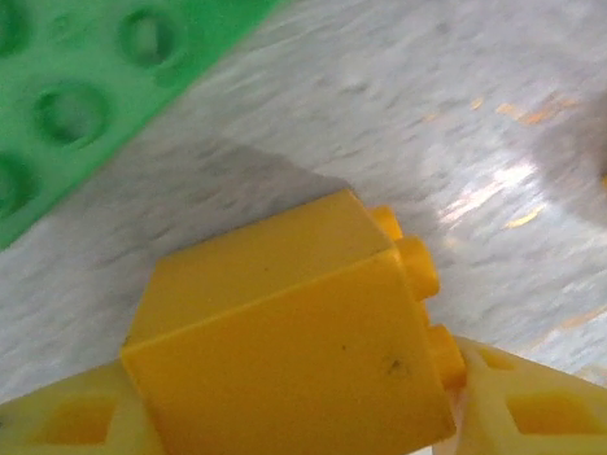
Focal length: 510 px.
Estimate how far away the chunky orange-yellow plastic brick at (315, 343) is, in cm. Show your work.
Actual size ≈ 3.9 cm
Opposite edges: (150, 407), (420, 303)
Size in the image = √((420 - 150)² + (407 - 303)²) = 289 px
Distance from the camera = focal length × actual size / size in the image = 510 × 3.9 / 289 = 6.9 cm
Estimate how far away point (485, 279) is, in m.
0.105
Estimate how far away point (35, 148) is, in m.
0.072
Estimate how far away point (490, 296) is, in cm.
10.6
